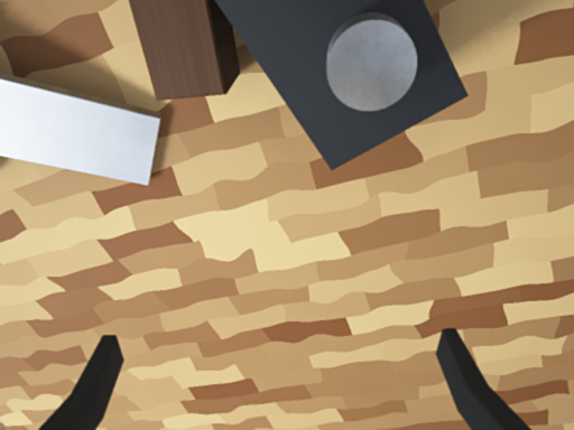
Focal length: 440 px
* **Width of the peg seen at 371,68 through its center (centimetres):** 3.2cm
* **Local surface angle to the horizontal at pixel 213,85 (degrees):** 0 deg
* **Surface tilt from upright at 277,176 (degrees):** 90 deg
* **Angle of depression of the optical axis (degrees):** 57 deg
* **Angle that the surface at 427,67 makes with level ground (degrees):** 0 deg
